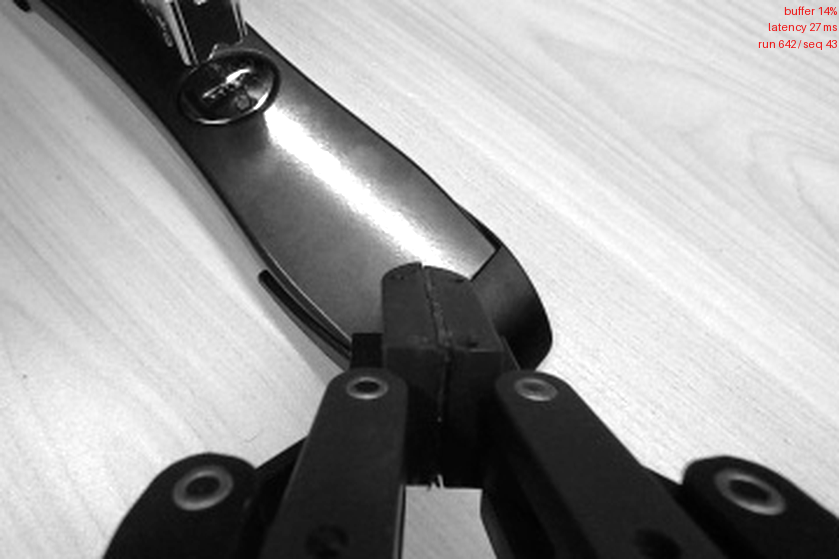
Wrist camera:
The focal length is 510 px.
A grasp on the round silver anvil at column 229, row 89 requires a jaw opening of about 26 millimetres.
